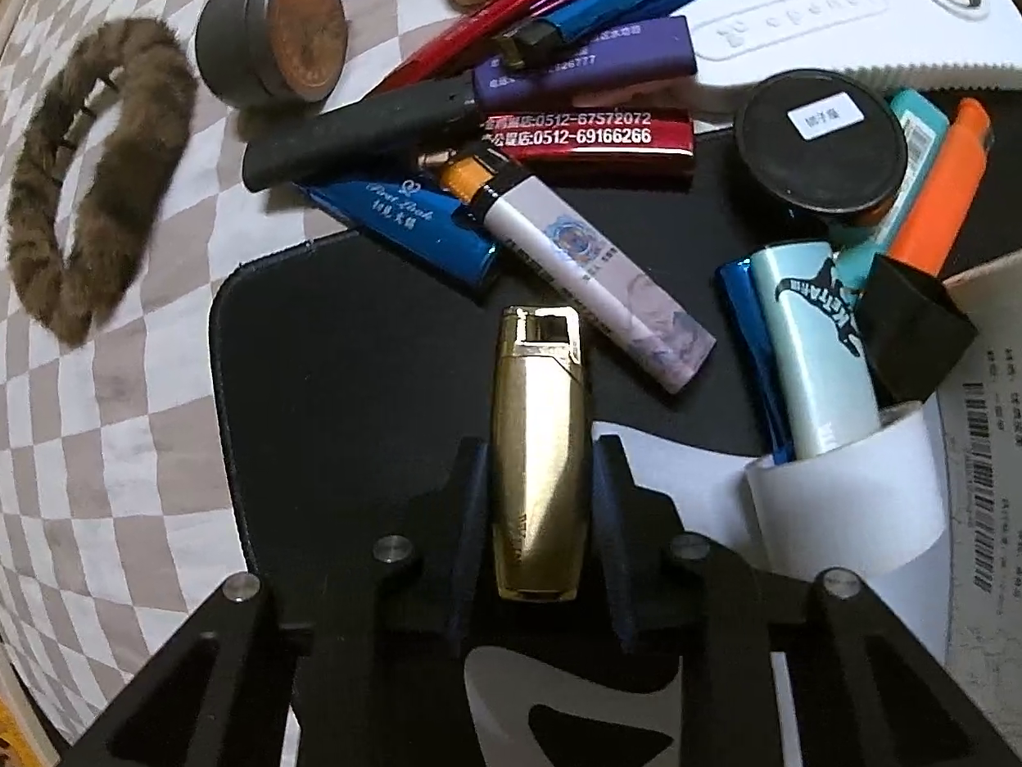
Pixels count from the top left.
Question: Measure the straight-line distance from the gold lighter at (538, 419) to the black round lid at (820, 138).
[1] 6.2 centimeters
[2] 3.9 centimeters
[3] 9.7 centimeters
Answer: 3

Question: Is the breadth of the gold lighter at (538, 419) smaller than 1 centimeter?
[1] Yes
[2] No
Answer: 2

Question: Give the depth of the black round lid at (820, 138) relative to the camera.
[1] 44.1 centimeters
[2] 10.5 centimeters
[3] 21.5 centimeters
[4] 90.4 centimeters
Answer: 2

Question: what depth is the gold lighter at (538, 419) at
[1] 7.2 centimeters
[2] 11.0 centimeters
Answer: 2

